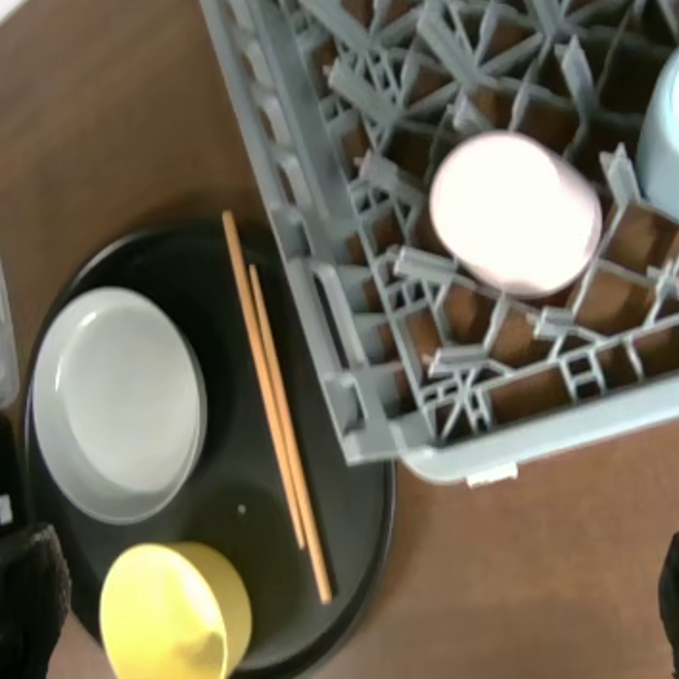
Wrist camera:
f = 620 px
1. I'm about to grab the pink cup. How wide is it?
0.061 m
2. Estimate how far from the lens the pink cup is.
0.272 m
